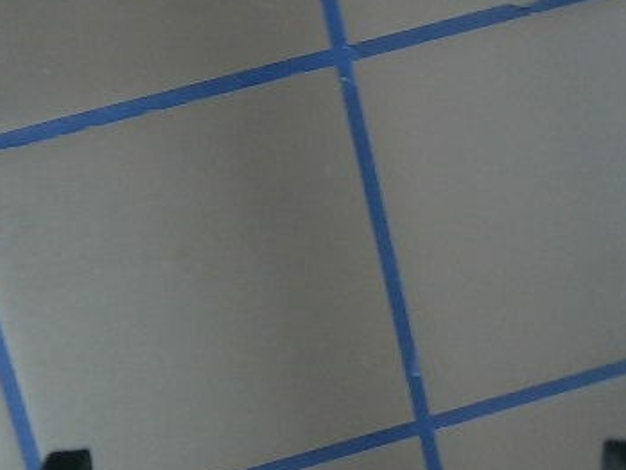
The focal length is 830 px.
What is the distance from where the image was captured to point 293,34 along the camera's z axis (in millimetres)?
479

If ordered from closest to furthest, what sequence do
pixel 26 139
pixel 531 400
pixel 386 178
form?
pixel 26 139 → pixel 386 178 → pixel 531 400

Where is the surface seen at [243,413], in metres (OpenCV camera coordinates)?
(-0.043, 0.110, 0.526)

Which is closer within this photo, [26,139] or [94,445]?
[26,139]

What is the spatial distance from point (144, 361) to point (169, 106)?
15.5 cm

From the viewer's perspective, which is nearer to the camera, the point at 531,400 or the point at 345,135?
the point at 345,135

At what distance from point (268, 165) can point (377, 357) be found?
13.9 centimetres

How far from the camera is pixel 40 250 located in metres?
0.487

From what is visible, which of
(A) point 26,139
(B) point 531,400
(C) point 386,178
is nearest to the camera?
(A) point 26,139

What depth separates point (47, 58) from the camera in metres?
0.464

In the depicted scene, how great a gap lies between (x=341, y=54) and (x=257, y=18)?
5.4 cm

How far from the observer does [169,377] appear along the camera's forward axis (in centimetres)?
51.5

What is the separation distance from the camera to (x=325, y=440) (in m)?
0.536

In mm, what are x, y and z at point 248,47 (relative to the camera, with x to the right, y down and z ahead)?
(-37, -109, 477)

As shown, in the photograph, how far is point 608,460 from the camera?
0.146 meters

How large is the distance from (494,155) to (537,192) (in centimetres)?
3.7

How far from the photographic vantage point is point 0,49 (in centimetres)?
45.9

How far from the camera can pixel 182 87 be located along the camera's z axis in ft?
1.565

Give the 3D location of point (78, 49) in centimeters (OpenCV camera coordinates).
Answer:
(-13.4, -10.6, 46.5)

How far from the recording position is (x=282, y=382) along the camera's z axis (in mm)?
525

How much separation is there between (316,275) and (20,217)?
0.179 meters

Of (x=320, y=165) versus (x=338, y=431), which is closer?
(x=320, y=165)

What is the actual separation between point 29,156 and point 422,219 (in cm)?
23.6
